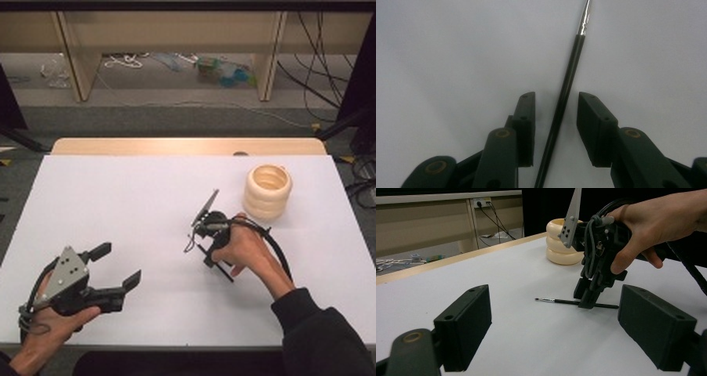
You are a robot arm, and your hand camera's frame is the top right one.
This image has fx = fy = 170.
**Question:** Estimate the camera's range to the thin black paintbrush at pixel (563, 97).
**Answer:** 11.4 cm

**Question:** Give the depth of the point at (402, 36) relative to the camera.
**Answer:** 11.9 cm

**Question:** How far is the point at (622, 76) from me, looking through this camera?
**Answer:** 11.3 cm

**Question:** Give me the depth of the point at (466, 121).
**Answer:** 12.1 cm

**Question:** does the point at (662, 79) sit further than 23 cm away from the lens
**Answer:** no

**Question:** Between the point at (637, 95) and the thin black paintbrush at pixel (563, 97), how far is it?
**Answer:** 4.9 cm

**Question:** Need depth of the point at (488, 54) from the camera.
**Answer:** 11.7 cm

**Question:** What is the distance between the camera and the point at (637, 95)?
**Answer:** 11.3 cm

